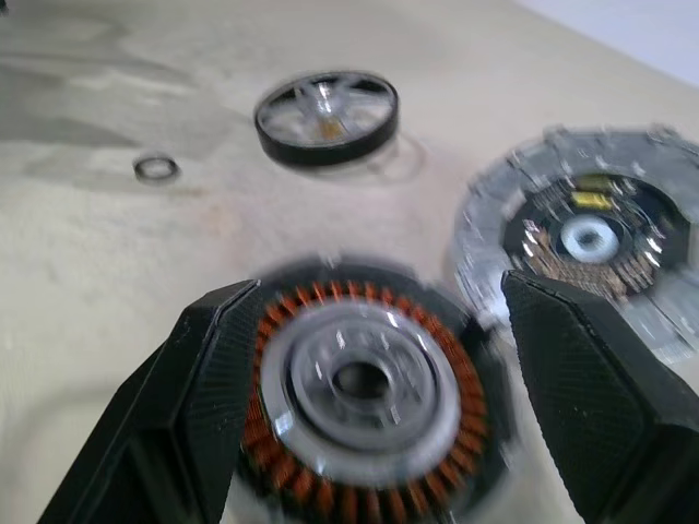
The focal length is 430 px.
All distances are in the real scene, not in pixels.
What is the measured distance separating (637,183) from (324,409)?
104mm

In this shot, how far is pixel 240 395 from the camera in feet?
0.28

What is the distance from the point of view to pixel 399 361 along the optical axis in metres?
0.11

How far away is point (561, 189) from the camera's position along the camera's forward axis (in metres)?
0.12

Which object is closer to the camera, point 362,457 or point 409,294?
point 362,457

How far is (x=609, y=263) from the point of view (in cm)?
11.2

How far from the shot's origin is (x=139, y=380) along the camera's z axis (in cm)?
6.4

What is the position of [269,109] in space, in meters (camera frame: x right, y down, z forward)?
(-0.036, -0.073, 0.205)

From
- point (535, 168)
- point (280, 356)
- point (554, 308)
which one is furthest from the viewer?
point (535, 168)

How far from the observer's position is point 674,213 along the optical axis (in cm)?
11.0

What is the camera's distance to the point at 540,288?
0.09 meters

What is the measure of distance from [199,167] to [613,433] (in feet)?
0.58

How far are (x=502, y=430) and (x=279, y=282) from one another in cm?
6.7

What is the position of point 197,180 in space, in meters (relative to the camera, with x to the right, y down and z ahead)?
(-0.063, -0.035, 0.182)

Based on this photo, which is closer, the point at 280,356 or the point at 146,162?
the point at 280,356

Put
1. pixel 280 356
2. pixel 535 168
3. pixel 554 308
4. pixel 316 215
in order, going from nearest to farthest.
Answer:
pixel 554 308, pixel 280 356, pixel 535 168, pixel 316 215

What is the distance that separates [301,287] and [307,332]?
0.055 feet

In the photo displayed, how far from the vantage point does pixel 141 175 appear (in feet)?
0.59

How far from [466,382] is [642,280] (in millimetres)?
51

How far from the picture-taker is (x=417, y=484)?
3.57 inches

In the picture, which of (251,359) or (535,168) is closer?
(251,359)

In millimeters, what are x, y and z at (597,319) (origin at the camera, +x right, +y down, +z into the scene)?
(41, 9, 70)

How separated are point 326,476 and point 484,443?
0.123 ft
